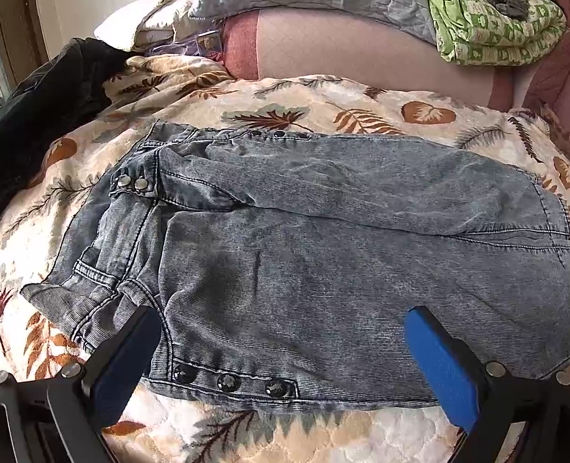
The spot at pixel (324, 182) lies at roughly 28.9 centimetres from the camera.
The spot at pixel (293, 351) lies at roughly 19.5 centimetres from the camera.
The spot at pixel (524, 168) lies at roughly 37.4 centimetres from the camera.
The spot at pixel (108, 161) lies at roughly 34.6 centimetres from the camera.
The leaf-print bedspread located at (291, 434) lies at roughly 16.4 centimetres from the camera.
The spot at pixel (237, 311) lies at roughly 21.3 centimetres from the camera.
